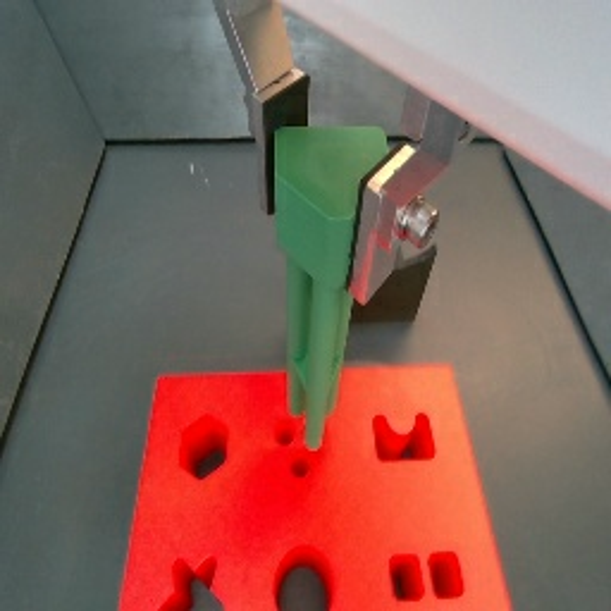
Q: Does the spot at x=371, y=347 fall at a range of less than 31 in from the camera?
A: yes
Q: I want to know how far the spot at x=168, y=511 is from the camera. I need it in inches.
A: about 9.4 in
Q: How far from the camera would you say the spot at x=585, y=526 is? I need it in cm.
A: about 28.5 cm
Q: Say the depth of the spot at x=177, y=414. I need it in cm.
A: about 27.1 cm
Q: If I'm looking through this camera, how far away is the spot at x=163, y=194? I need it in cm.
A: about 45.6 cm
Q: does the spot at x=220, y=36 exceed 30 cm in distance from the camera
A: yes
